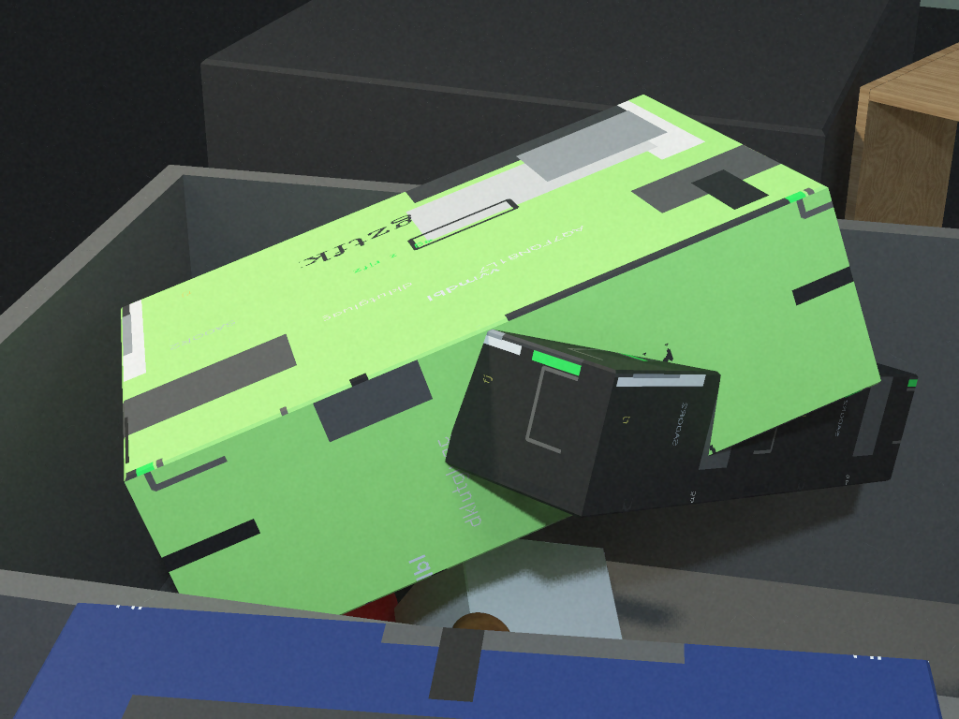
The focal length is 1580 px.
How much farther into the scene does the spot at (938, 518) lie than the box located at (652, 432)?
243 millimeters
How much farther into the scene does the spot at (233, 62) lie than the spot at (951, 377)?
802 millimeters
How much farther into the scene does the spot at (243, 262) lie than the spot at (411, 404)?
132 millimeters
How much farther into the scene does the spot at (745, 540) lie than the spot at (409, 362)?
268 millimeters
